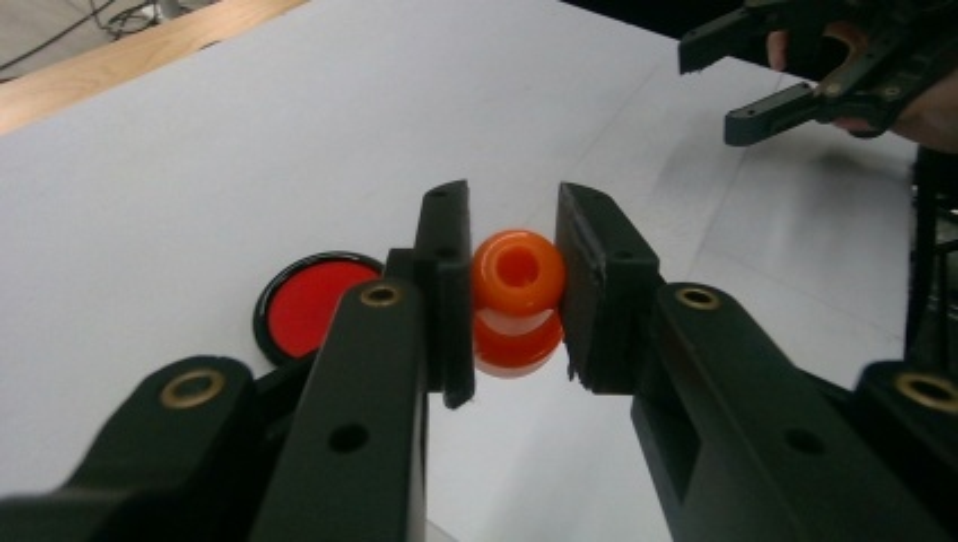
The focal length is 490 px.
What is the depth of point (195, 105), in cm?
33.0
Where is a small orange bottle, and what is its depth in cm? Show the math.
Position in the image: (516, 263)
Endpoints: (518, 231), (518, 376)
Size in pixels = 376 - 231 = 145 px
Real size ~ 3.3 cm
Depth = focal length * real size / size in pixels = 490 * 3.3 / 145 = 11.2 cm
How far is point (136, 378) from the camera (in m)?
0.207
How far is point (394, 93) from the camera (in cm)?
35.7
